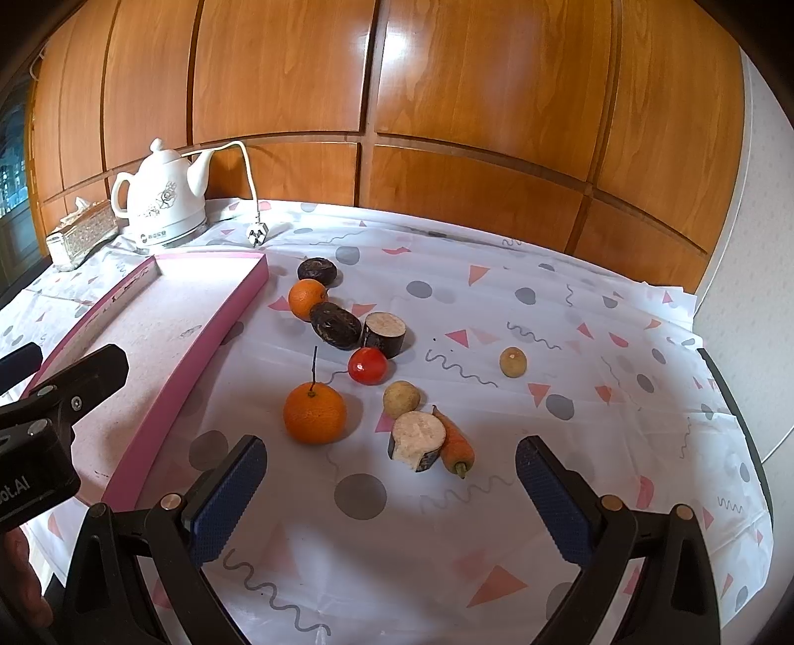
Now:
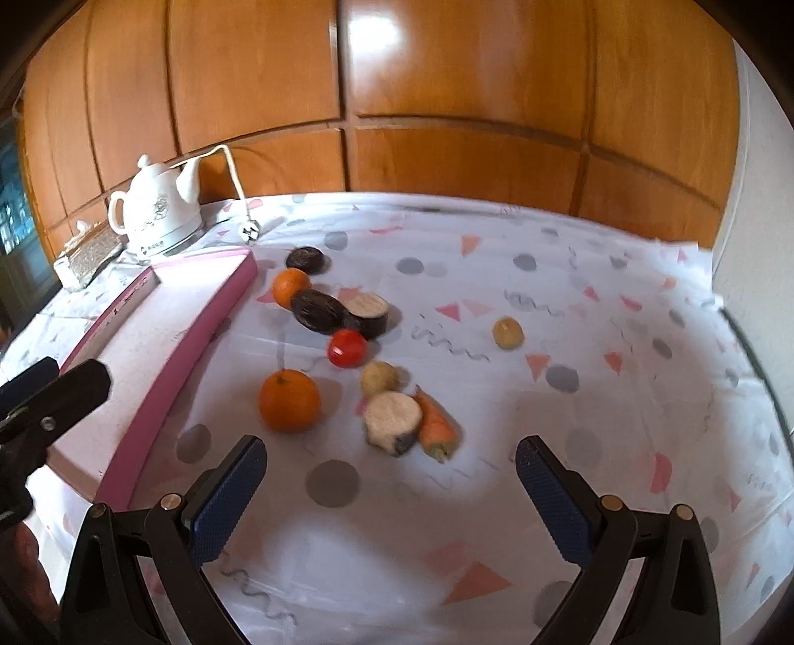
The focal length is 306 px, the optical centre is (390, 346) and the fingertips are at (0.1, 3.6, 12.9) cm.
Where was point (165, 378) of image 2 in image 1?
[179, 378]
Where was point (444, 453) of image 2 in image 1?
[466, 470]
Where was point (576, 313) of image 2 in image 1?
[572, 347]
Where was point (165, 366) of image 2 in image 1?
[179, 365]
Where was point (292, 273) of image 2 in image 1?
[311, 284]
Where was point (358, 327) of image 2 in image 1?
[377, 345]
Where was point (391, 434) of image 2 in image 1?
[420, 451]
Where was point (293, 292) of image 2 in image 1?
[313, 304]
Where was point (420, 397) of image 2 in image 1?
[439, 417]
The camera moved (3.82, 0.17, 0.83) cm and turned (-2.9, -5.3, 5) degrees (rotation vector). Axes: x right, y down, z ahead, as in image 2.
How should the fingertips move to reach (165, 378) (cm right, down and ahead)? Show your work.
Same point in image 1: (179, 378)
Lens distortion: too large to triangulate
Depth ≈ 18.3 cm
Right of the camera ≈ -16.8 cm
Down from the camera ≈ 2.4 cm
Offset = (right, down, depth) − fingertips = (-16.8, 2.4, 18.3) − (0.1, 3.6, 12.9) = (-16.9, -1.2, 5.4) cm
Would closing now pinch that exact spot? no
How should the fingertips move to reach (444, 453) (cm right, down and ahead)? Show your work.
Same point in image 1: (466, 470)
Lens distortion: too large to triangulate
Depth ≈ 16.4 cm
Right of the camera ≈ 3.0 cm
Down from the camera ≈ 6.0 cm
Offset = (right, down, depth) − fingertips = (3.0, 6.0, 16.4) − (0.1, 3.6, 12.9) = (2.9, 2.4, 3.5) cm
Would closing now pinch that exact spot? no
